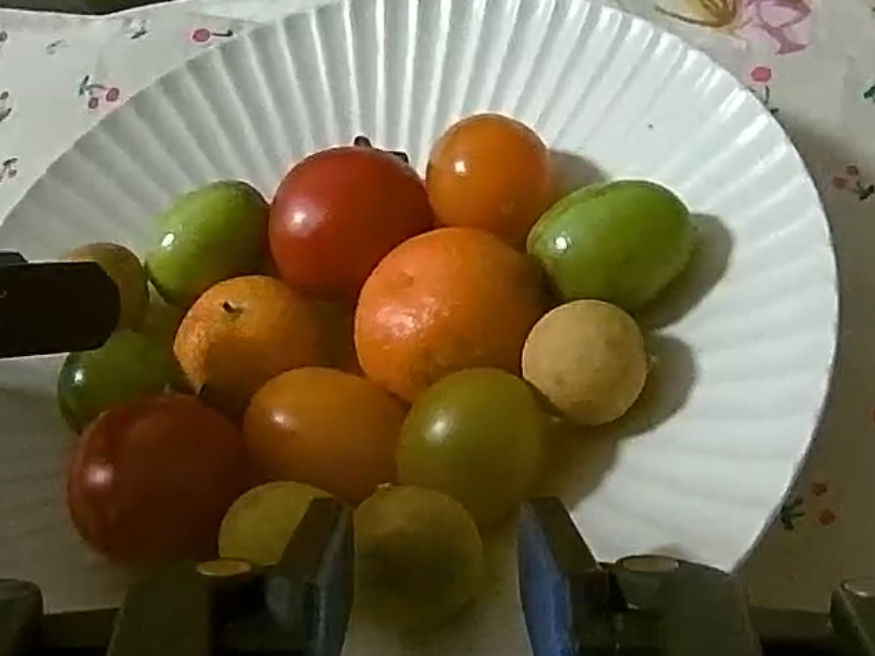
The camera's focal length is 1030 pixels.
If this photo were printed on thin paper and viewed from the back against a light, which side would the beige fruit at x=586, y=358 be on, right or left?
left
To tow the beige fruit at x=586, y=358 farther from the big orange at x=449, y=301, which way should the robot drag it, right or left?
right
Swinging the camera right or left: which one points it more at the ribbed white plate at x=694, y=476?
right
